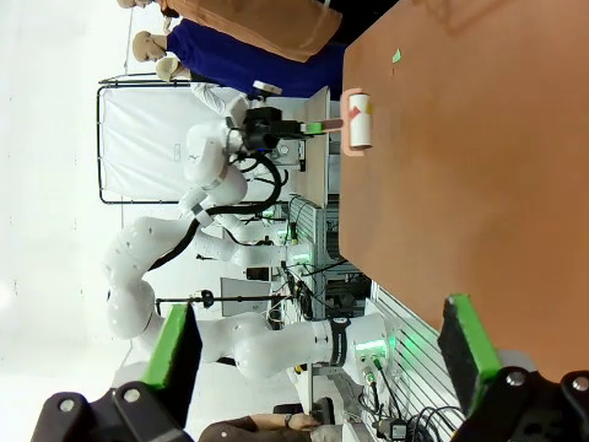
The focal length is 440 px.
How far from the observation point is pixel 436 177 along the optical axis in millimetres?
716

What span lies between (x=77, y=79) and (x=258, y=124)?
8.948 feet

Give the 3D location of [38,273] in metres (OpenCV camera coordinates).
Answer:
(-2.026, 0.427, 3.105)

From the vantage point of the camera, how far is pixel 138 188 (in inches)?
124.12

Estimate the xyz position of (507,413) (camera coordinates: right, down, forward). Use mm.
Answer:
(45, 42, 81)

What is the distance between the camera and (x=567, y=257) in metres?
0.39

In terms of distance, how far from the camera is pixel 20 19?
112.22 inches

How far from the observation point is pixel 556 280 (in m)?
0.41

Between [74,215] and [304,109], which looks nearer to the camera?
[304,109]

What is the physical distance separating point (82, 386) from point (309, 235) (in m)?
2.27

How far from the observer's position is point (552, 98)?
413 mm

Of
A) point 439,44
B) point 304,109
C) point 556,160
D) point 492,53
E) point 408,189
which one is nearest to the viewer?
point 556,160

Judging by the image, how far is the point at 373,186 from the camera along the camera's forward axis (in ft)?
3.50

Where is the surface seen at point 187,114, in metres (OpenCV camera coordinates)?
(-0.791, -0.767, 3.123)

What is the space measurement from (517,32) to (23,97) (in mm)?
3513

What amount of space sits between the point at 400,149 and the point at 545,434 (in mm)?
840

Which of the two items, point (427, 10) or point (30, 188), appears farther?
point (30, 188)

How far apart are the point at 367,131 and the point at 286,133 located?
7.10 inches

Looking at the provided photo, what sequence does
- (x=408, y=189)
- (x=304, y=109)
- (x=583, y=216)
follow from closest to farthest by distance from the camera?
1. (x=583, y=216)
2. (x=408, y=189)
3. (x=304, y=109)

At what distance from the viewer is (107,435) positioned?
0.09 metres

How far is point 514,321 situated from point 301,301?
1634 millimetres

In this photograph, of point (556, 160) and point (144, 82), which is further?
point (144, 82)

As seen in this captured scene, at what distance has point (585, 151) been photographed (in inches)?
14.39
